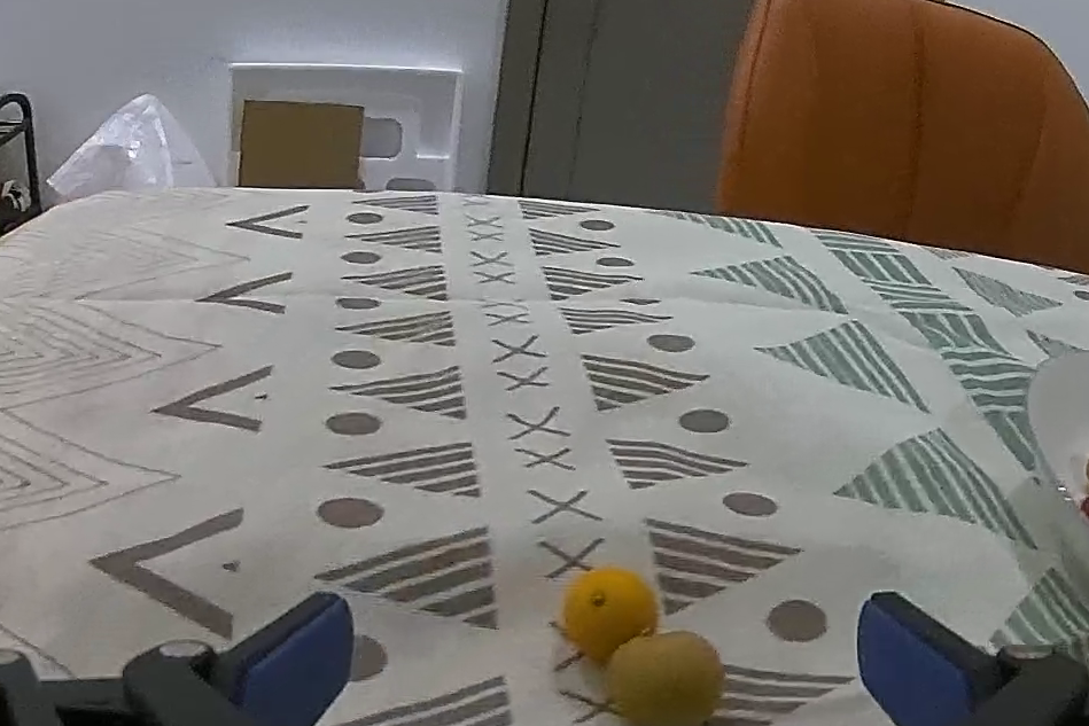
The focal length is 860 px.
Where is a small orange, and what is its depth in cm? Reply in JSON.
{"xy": [611, 608], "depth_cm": 20.7}
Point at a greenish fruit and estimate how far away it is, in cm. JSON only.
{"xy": [668, 680], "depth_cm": 19.1}
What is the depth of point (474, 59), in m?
1.53
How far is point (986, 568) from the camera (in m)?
0.26
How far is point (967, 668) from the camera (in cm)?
10.2
